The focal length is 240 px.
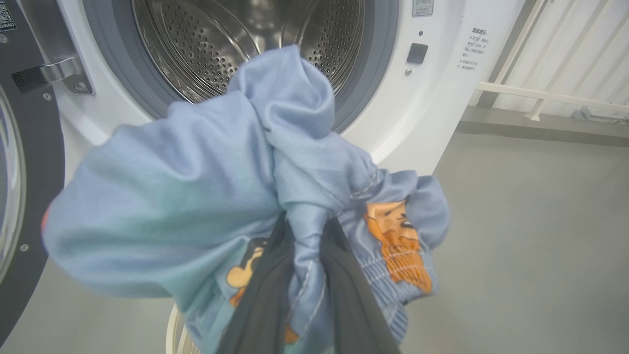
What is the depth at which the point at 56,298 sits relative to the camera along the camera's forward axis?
1.362 feet

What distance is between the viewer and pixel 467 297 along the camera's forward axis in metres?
0.51

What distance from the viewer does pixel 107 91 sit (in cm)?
26.2

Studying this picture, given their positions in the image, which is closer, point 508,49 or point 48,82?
point 48,82

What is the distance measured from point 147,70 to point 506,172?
3.799 feet

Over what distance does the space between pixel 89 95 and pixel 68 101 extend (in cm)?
2.3

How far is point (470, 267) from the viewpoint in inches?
22.51

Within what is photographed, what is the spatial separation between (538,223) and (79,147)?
109.3cm

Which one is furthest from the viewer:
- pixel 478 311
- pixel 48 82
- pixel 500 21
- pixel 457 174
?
pixel 457 174

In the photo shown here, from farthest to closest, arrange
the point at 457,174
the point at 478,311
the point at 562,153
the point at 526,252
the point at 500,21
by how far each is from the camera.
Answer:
the point at 562,153
the point at 457,174
the point at 526,252
the point at 478,311
the point at 500,21

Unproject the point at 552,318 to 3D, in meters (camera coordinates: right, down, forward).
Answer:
(0.514, 0.316, 0.489)

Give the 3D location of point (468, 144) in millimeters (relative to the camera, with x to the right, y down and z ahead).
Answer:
(695, -126, 1074)

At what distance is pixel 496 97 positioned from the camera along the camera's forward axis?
1355 mm

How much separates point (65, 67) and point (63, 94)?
41mm

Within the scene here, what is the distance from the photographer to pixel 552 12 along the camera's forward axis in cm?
105.5

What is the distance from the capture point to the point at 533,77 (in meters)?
1.18

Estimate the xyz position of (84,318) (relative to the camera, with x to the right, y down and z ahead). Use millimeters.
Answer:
(-404, 257, 400)

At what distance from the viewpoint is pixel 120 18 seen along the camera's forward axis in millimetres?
229

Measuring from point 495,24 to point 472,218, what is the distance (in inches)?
23.70

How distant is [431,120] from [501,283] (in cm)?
48.4

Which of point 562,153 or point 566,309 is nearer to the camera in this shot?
point 566,309

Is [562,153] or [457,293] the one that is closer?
[457,293]

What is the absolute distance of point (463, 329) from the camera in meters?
0.46
